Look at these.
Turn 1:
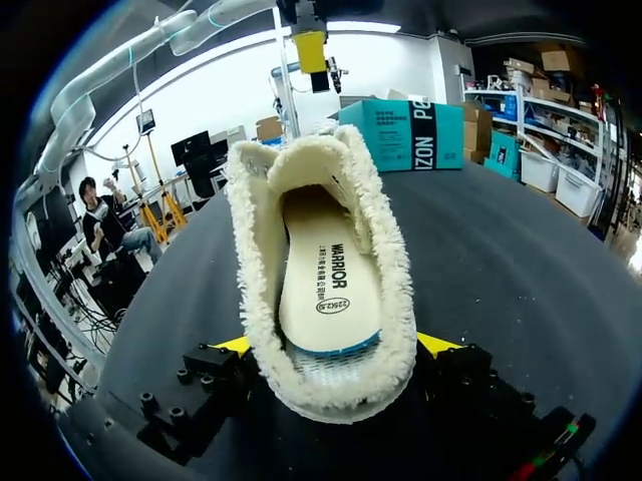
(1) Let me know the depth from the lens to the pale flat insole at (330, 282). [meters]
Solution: 0.113
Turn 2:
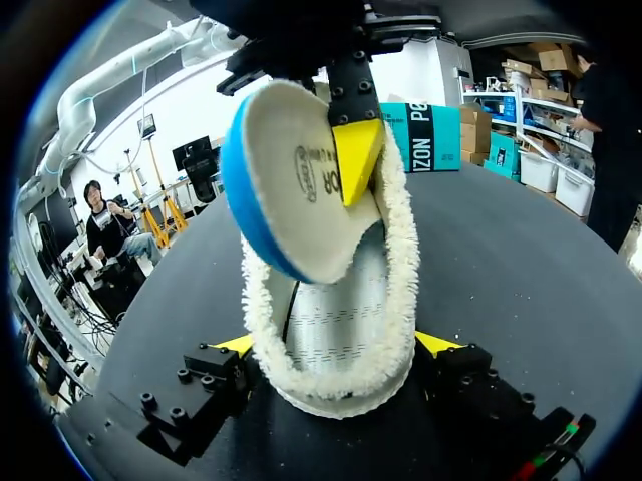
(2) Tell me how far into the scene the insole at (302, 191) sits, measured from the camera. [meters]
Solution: 0.056
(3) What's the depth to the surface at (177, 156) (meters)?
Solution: 2.148
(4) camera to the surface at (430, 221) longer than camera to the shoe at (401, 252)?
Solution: yes
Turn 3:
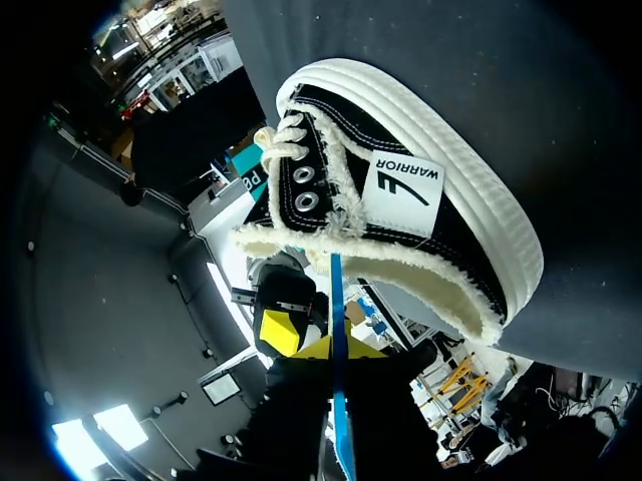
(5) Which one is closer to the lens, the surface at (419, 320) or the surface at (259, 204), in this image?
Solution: surface at (259, 204)
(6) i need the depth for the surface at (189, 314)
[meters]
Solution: 2.715
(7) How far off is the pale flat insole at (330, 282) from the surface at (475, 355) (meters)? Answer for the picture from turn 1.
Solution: 0.081
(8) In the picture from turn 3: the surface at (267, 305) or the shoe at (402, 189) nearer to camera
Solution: shoe at (402, 189)
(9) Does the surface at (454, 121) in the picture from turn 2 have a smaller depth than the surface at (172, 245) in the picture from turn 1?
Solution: no
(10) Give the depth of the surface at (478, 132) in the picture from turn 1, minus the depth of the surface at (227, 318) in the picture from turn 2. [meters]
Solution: 1.216
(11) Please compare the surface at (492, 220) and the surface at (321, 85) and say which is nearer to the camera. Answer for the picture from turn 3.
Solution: surface at (492, 220)
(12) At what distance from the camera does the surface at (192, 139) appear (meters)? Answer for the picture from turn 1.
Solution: 2.066
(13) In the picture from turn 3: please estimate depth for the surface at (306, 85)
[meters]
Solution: 0.114
